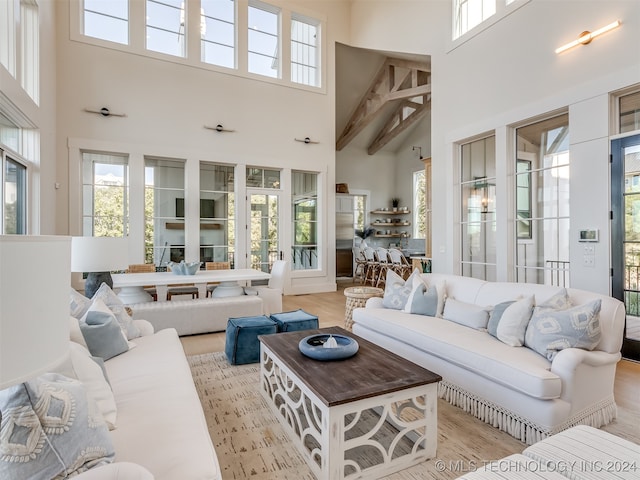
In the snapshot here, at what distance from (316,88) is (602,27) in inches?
199

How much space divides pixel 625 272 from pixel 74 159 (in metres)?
7.34

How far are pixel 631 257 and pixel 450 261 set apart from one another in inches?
87.9

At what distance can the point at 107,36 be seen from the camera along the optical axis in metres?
5.81

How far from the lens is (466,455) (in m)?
1.92

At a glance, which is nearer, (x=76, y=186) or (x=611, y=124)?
(x=611, y=124)

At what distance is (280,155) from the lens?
23.3ft

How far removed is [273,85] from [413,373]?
655 centimetres

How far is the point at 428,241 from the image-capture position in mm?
6906

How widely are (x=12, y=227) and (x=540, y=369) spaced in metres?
5.20

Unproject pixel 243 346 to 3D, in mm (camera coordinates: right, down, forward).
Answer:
(-706, 983, 3225)

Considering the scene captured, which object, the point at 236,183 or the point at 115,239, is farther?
the point at 236,183

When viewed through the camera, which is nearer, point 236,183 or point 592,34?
point 592,34

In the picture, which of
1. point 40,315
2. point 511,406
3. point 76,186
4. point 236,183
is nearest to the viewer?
point 40,315

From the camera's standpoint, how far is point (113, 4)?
5.86m

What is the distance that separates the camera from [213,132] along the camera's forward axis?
6535 mm

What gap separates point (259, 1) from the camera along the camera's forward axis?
22.6 ft

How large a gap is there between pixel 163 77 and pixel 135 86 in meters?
0.50

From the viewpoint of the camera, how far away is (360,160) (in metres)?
10.5

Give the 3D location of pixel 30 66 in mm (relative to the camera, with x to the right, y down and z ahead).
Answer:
(-3647, -2185, 4402)

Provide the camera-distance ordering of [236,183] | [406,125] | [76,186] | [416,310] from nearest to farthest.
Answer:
1. [416,310]
2. [76,186]
3. [236,183]
4. [406,125]

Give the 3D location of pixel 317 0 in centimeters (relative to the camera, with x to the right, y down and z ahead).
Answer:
(-5, -507, 739)

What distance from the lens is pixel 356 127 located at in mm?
9219
